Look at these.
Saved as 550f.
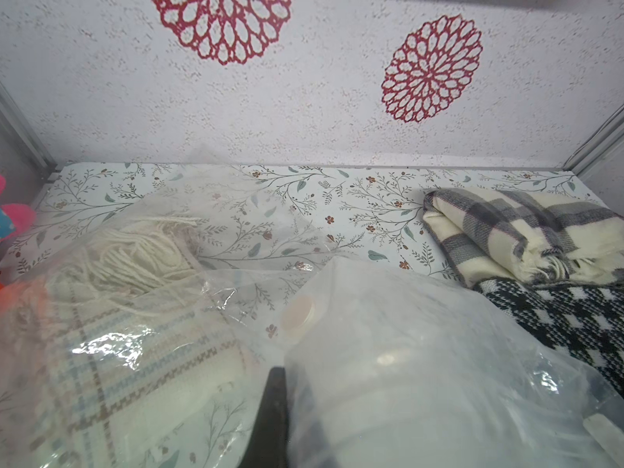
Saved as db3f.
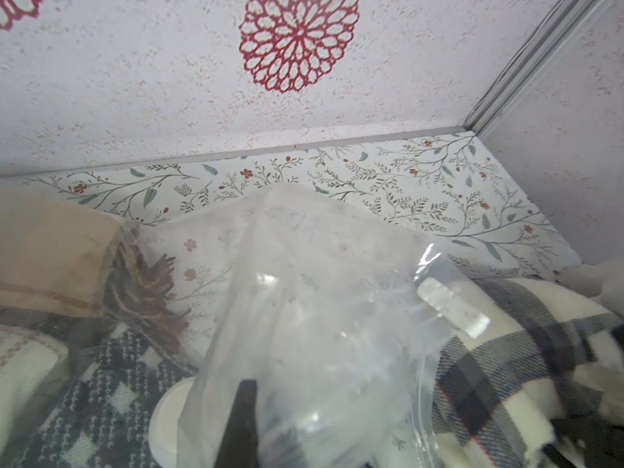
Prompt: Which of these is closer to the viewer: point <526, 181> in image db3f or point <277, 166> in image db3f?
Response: Point <277, 166> in image db3f

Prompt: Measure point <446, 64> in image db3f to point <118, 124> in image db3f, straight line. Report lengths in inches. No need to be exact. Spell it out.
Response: Twenty-one inches

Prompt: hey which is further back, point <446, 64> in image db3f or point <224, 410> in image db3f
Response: Point <446, 64> in image db3f

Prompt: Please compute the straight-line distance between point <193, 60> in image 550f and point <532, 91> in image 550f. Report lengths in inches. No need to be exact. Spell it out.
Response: Twenty-five inches

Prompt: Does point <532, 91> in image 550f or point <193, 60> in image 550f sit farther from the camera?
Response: Point <532, 91> in image 550f

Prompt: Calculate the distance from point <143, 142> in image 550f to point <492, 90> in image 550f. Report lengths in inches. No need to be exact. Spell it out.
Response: Twenty-six inches

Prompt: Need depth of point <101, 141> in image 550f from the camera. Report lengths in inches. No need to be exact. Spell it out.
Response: Eighteen inches

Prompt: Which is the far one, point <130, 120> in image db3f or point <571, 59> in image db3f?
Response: Point <571, 59> in image db3f

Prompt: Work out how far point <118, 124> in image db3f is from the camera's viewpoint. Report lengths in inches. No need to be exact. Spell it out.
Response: Fifteen inches

